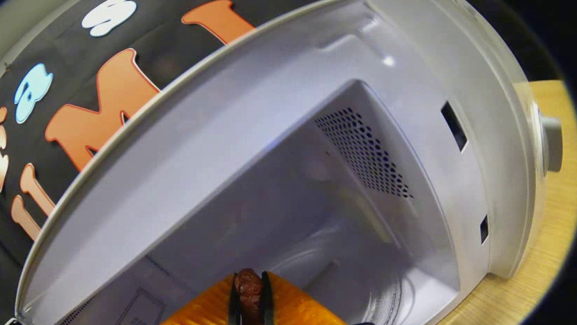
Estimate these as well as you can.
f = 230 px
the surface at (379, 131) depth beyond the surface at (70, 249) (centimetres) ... 4.5
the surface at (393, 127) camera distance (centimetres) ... 7.4
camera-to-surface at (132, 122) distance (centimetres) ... 4.5
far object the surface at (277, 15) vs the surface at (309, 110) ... surface at (277, 15)
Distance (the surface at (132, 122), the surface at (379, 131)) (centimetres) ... 8.5
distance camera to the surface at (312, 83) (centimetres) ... 5.8
